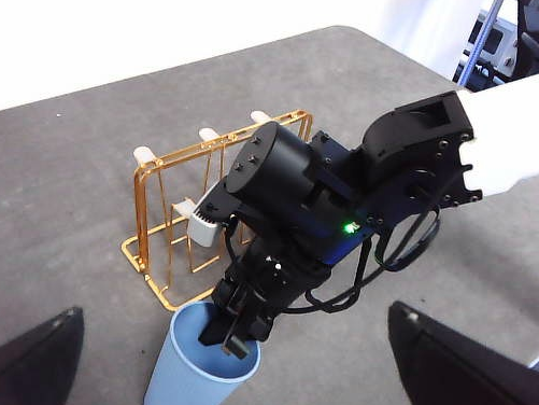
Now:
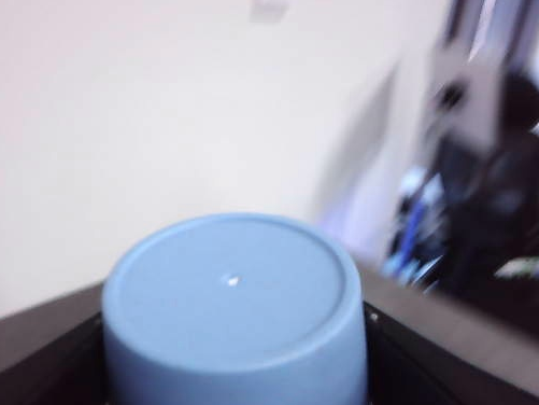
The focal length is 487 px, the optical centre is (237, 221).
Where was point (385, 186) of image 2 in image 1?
[463, 1]
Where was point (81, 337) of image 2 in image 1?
on the gripper
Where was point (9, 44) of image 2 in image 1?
out of view
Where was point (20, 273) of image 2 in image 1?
[110, 44]
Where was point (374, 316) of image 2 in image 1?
on the gripper
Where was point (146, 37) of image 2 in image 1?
out of view
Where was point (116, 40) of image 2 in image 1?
out of view
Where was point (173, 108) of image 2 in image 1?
out of view
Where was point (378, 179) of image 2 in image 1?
out of view
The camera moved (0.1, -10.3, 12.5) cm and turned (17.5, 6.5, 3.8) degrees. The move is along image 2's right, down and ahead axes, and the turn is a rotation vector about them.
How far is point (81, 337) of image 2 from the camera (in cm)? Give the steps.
In image 1: it moves with the camera, so can't triangulate
Depth ≈ 11.0 cm
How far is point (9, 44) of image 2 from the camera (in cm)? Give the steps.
In image 1: out of view, so can't triangulate
Depth ≈ 60.5 cm
